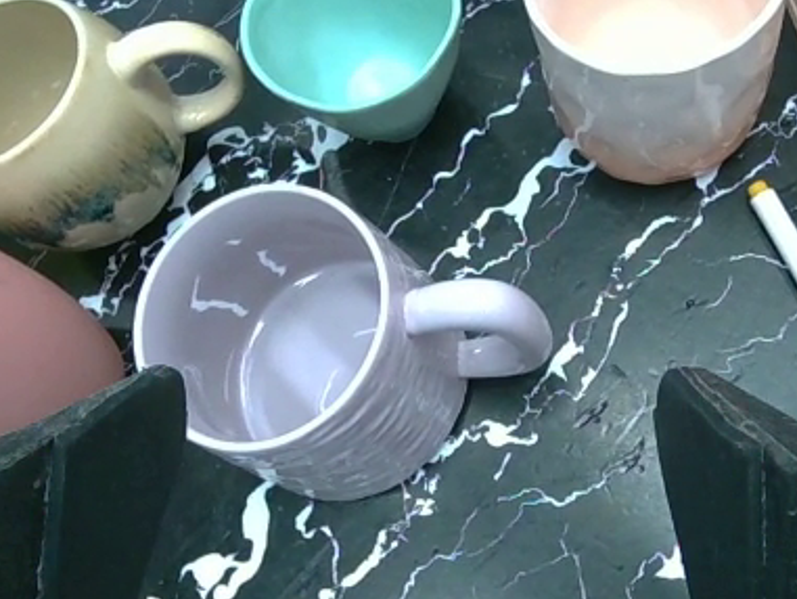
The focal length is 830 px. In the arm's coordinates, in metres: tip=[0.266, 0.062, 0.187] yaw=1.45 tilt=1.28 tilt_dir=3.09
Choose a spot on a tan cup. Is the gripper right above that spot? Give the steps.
Tan cup: pixel (84, 128)
Going straight down, the gripper lands at: (546, 508)
Error right in the image ≈ -0.162 m
Error up in the image ≈ 0.139 m
Image right, in the arm's axes = (cos(yaw), sin(yaw)) = (cos(1.45), sin(1.45)) = (0.121, 0.993)
Image up, in the arm's axes = (-sin(yaw), cos(yaw)) = (-0.993, 0.121)
Move = error right × image right + error up × image up = -0.162 × (0.121, 0.993) + 0.139 × (-0.993, 0.121) = (-0.158, -0.144) m
Target = tip + move = (0.266, 0.062) + (-0.158, -0.144) = (0.108, -0.082) m
Distance to move = √((-0.158)² + (-0.144)²) = 0.214 m
Lined up (within 0.02 m)? 0.214 ≥ 0.02, so no
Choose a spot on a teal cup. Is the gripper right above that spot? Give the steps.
Teal cup: pixel (350, 17)
Going straight down, the gripper lands at: (546, 508)
Error right in the image ≈ -0.074 m
Error up in the image ≈ 0.214 m
Image right, in the arm's axes = (cos(yaw), sin(yaw)) = (cos(1.45), sin(1.45)) = (0.121, 0.993)
Image up, in the arm's axes = (-sin(yaw), cos(yaw)) = (-0.993, 0.121)
Move = error right × image right + error up × image up = -0.074 × (0.121, 0.993) + 0.214 × (-0.993, 0.121) = (-0.221, -0.048) m
Target = tip + move = (0.266, 0.062) + (-0.221, -0.048) = (0.045, 0.014) m
Distance to move = √((-0.221)² + (-0.048)²) = 0.226 m
Lined up (within 0.02 m)? 0.226 ≥ 0.02, so no
